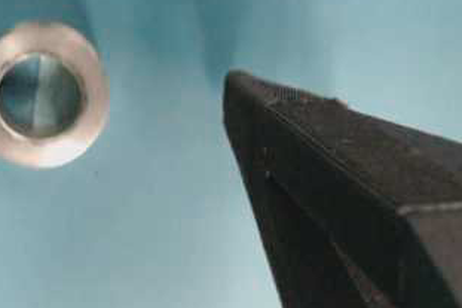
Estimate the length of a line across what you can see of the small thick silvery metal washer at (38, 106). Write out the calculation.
Real size ≈ 2.3 cm
Opposite edges: (38, 23), (38, 167)
Size in the image = 167 − 23 = 144 px
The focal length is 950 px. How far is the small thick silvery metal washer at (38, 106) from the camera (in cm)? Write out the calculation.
Distance = focal length × real size / size in the image = 950 × 2.3 / 144 = 15.2 cm
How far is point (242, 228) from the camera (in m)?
0.155
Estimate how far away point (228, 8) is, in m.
0.149
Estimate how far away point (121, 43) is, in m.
0.149
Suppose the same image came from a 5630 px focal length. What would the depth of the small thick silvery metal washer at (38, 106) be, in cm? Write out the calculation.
Distance = focal length × real size / size in the image = 5630 × 2.3 / 144 = 89.9 cm
